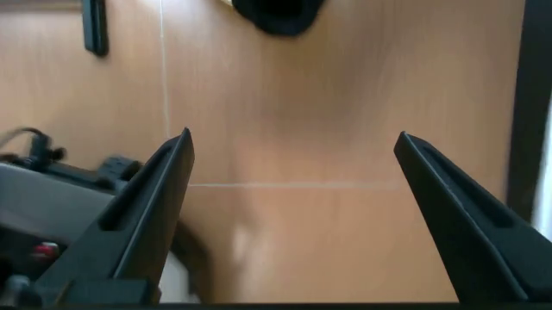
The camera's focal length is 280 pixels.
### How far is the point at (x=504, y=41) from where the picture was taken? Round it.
About 63cm.

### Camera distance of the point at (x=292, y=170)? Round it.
The depth is 69cm.

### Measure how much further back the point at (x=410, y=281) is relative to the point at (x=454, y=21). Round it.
Something like 13cm.

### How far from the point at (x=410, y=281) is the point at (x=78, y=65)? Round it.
About 100cm.

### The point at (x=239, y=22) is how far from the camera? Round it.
It's roughly 62cm from the lens.

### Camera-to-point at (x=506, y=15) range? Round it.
The point at (x=506, y=15) sits about 62cm away.

